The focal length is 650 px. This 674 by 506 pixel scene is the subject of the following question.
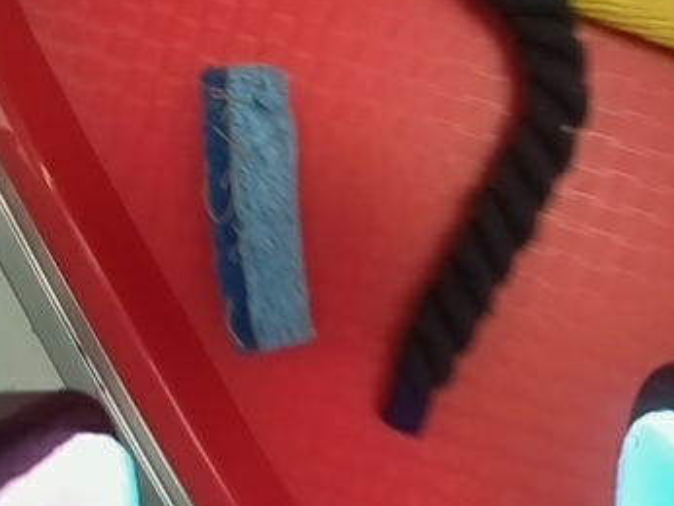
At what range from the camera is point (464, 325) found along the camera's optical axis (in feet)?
0.53

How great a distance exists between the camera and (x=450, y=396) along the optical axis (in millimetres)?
176

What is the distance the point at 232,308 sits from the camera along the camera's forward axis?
15.1cm

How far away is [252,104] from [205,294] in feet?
0.19

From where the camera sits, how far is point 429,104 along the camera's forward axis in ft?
0.55

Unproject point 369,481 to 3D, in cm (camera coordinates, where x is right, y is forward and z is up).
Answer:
(0.9, 18.0, -6.3)

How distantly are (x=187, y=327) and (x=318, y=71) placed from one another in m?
0.08

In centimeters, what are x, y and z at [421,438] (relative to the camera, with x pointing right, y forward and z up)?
(2.3, 17.7, -5.1)

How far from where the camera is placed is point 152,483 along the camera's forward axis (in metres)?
0.18

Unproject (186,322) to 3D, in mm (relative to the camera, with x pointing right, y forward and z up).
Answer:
(-41, 177, -19)

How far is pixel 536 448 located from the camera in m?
0.18

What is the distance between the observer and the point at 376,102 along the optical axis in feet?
0.55

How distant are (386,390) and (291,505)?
0.04 metres

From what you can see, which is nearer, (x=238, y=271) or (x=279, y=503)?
(x=238, y=271)

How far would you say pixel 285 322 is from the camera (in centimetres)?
15.0

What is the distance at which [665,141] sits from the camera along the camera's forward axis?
164mm

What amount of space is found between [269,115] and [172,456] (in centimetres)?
9.1

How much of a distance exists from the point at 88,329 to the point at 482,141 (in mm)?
116

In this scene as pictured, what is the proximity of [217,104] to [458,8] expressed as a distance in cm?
6.8
